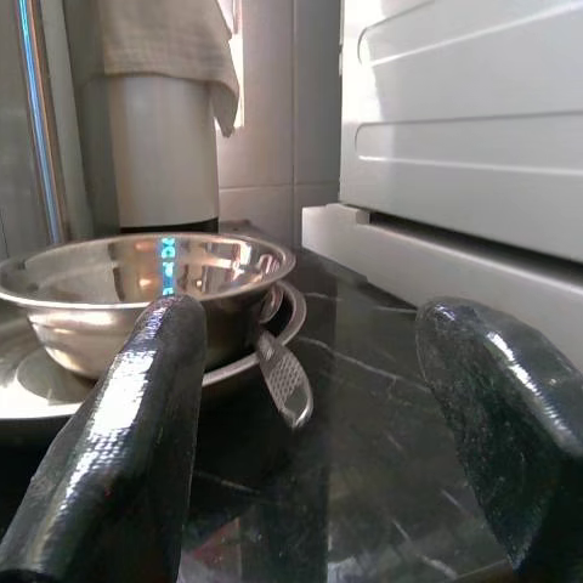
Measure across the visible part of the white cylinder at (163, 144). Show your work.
Real size ~ 13.8 cm
Edge pixels: (159, 76), (169, 224)
Size in the image = sqrt((169 - 159)**2 + (224 - 76)**2) = 148 px
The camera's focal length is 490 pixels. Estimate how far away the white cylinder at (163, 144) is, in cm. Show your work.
Distance = focal length * real size / size in the image = 490 * 13.8 / 148 = 45.7 cm
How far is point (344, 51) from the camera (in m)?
0.485
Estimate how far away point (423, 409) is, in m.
0.209
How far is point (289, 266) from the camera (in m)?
0.228
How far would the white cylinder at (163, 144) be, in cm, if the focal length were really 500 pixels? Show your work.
Distance = focal length * real size / size in the image = 500 * 13.8 / 148 = 46.6 cm
